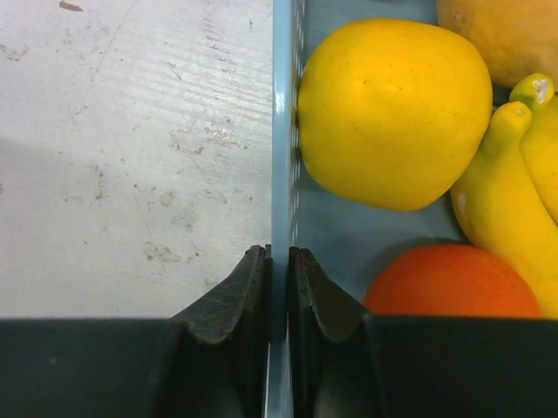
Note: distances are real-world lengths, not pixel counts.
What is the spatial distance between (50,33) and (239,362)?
0.218 m

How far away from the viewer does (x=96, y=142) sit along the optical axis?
0.211 metres

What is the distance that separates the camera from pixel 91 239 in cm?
22.1

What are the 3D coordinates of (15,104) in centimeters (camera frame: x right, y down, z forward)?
(-14.7, -5.8, 21.1)

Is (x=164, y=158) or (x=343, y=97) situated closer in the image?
(x=343, y=97)

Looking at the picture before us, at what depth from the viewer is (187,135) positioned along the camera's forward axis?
206mm

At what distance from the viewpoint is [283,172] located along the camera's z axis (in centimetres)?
12.4

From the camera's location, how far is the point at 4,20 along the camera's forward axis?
20.4 centimetres

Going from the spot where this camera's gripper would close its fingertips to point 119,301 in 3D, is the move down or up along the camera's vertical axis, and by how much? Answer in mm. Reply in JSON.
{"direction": "down", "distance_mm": 37}

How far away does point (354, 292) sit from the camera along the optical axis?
20.2 centimetres

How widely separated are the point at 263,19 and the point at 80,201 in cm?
14.3

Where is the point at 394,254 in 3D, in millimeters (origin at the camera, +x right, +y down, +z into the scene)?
(60, 24, 197)

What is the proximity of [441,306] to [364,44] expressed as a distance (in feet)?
0.319

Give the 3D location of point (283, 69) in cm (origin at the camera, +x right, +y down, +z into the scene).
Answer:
(0.2, -4.5, 12.1)

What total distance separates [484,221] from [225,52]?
0.489 feet

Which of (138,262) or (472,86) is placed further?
(138,262)

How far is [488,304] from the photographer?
0.137m

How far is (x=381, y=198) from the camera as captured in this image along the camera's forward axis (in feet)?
0.450

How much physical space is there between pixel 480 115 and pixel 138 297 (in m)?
0.199

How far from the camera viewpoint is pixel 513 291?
5.60 inches

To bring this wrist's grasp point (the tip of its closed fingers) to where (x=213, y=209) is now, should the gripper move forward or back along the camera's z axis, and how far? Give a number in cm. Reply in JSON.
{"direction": "forward", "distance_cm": 6.3}

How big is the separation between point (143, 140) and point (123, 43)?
52mm

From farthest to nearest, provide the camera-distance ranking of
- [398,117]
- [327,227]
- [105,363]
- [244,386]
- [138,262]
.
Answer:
[138,262] > [327,227] > [398,117] > [244,386] > [105,363]

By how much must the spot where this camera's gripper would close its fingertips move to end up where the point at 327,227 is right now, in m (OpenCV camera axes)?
(0.025, -0.008, 0.048)

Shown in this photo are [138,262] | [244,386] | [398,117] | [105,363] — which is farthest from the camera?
[138,262]

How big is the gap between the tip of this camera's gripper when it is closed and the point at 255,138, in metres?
0.079

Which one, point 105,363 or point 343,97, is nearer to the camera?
point 105,363
